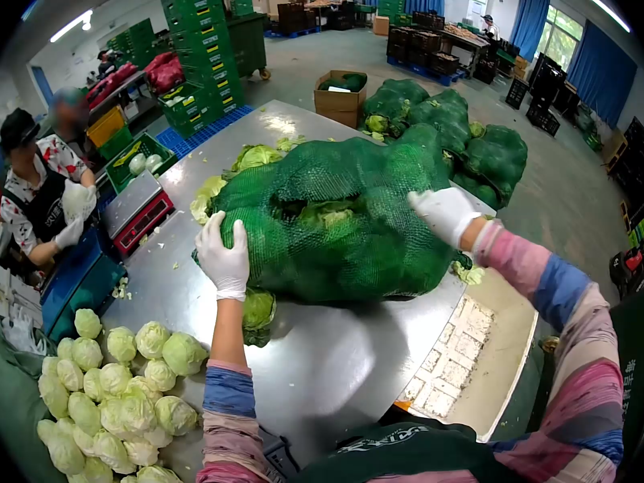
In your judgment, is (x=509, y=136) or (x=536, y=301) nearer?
(x=536, y=301)

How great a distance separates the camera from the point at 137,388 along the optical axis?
424 mm

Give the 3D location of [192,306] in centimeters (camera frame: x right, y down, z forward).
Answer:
(-39.6, 19.8, 66.5)

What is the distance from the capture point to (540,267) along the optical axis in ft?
0.696

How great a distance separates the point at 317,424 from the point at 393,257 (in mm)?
469

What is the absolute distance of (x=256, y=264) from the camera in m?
0.412

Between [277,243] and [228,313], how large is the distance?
0.485ft

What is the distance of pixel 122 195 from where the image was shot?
792 millimetres

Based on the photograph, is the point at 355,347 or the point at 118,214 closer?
the point at 355,347

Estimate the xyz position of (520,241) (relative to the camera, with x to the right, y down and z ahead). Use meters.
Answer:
(0.256, -0.001, 0.243)

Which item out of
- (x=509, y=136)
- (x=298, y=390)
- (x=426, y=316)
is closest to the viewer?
(x=298, y=390)

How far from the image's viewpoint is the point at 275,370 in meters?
0.575

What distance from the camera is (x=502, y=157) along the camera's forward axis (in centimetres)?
120.9

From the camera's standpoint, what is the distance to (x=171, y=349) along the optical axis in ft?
1.621

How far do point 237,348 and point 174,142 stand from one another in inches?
105.79

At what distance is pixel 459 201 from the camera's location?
0.319 metres

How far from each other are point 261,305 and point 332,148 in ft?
1.305

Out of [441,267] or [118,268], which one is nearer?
[441,267]

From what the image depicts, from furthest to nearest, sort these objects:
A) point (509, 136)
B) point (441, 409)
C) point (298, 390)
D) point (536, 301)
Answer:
point (509, 136)
point (441, 409)
point (298, 390)
point (536, 301)

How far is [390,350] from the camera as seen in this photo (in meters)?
0.685

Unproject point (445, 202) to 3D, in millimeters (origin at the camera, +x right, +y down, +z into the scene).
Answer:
(180, -57, 325)

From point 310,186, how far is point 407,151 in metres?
0.270

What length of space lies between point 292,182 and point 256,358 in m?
0.458
